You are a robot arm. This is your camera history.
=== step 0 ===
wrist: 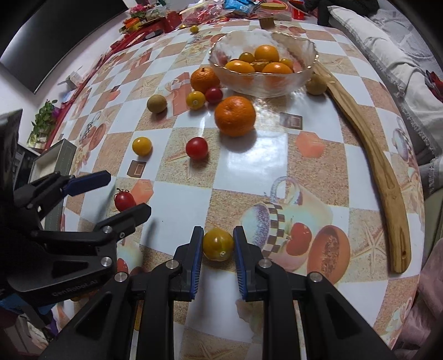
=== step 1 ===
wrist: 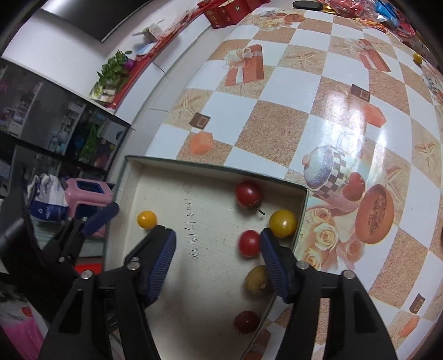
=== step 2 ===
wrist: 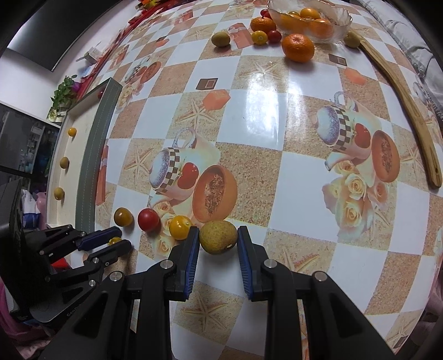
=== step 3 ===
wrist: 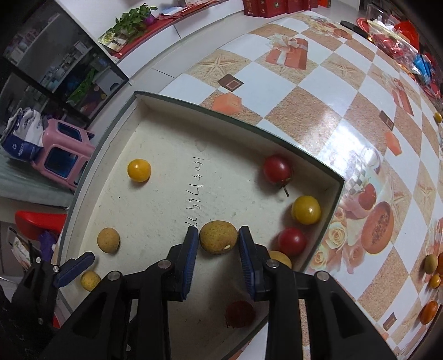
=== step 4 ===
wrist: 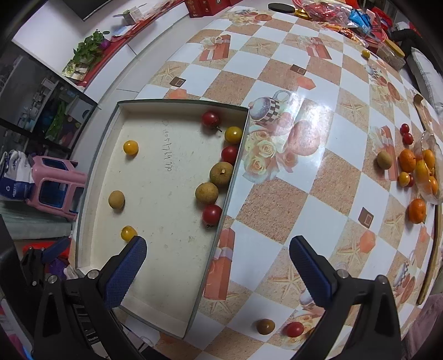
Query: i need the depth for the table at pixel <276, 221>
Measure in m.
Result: Roughly 0.181 meters.
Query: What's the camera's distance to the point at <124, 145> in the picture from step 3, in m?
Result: About 0.170 meters from the camera.
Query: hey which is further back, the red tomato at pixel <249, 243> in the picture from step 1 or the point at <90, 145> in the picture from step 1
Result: The point at <90, 145> in the picture from step 1, it's more distant.
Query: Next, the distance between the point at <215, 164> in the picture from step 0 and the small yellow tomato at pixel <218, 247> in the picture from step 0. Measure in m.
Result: approx 0.076 meters
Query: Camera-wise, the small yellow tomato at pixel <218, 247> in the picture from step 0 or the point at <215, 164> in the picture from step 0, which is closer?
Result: The small yellow tomato at pixel <218, 247> in the picture from step 0 is in front.
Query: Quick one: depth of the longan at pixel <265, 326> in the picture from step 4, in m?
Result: The longan at pixel <265, 326> in the picture from step 4 sits about 0.144 meters away.
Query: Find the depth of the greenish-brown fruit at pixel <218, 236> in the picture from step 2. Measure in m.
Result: Its depth is about 0.103 meters.
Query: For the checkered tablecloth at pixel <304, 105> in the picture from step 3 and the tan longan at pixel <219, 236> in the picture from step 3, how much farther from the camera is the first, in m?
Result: It's 0.036 meters farther away.
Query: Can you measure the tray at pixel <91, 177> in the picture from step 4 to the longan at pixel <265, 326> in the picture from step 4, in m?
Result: Roughly 0.311 meters.
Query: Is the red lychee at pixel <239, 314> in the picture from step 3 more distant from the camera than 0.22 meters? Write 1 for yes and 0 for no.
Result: 0
